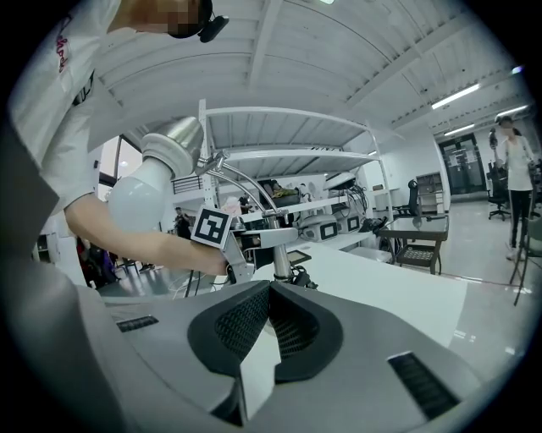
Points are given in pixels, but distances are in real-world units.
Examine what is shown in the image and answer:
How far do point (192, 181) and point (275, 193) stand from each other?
6.761 meters

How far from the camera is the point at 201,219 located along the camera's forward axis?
0.661 feet

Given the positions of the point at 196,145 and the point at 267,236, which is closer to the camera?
the point at 196,145

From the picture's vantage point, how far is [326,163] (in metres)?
1.238

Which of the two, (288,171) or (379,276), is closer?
(379,276)

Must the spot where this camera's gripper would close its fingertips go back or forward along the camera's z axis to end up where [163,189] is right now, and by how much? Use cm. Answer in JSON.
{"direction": "back", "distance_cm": 2.1}

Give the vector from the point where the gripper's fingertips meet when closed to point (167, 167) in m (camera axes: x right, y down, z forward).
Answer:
(-0.082, -0.096, -0.019)

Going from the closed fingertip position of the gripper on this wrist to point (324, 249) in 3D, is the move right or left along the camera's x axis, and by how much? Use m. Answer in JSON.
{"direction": "right", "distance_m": 0.298}

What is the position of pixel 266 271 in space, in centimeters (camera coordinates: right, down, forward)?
(-2.1, 24.6, 53.9)

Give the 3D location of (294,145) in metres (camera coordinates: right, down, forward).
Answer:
(0.304, -0.936, 1.521)

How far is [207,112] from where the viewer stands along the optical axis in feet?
2.355

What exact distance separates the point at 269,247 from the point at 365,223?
136.2cm

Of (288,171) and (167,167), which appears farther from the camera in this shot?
(288,171)

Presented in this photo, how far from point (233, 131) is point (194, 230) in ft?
3.972

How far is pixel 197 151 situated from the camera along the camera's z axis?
104 mm

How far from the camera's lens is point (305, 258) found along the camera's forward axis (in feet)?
1.840

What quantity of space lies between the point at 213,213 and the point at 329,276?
40.2 centimetres

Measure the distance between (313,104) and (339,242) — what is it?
87.38 inches

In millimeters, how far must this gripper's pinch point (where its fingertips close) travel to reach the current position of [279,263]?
146

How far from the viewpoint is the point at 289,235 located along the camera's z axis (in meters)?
0.236

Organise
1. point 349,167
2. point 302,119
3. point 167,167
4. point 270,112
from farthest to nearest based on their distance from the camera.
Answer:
point 349,167 → point 302,119 → point 270,112 → point 167,167

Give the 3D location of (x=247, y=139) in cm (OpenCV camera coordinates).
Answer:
(-25.0, -83.5, 123.7)

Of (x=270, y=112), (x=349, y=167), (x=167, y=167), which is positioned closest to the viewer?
(x=167, y=167)

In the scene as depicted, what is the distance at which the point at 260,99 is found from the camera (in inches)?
57.47

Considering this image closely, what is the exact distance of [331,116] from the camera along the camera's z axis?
3.336ft

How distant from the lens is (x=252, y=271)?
0.232 metres

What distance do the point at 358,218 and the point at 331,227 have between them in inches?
17.07
